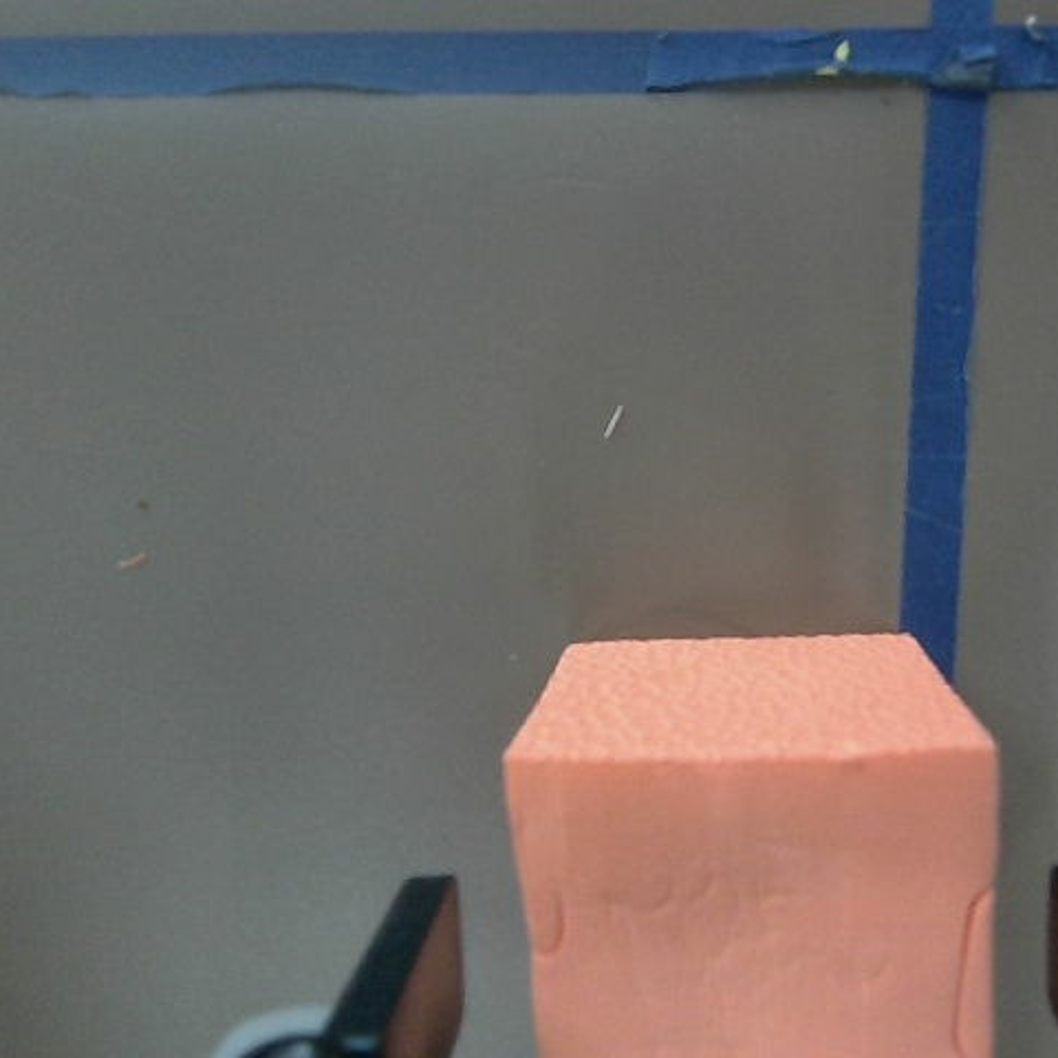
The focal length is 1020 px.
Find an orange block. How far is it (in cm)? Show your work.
Position in the image: (752, 821)
Opposite edges: (514, 846), (995, 846)
Size in pixels = 995 − 514 = 481 px
Real size ≈ 5.7 cm
Distance from the camera = focal length × real size / size in pixels = 1020 × 5.7 / 481 = 12.1 cm
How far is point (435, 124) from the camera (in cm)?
17.0
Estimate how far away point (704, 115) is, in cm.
16.8
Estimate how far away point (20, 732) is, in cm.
18.7
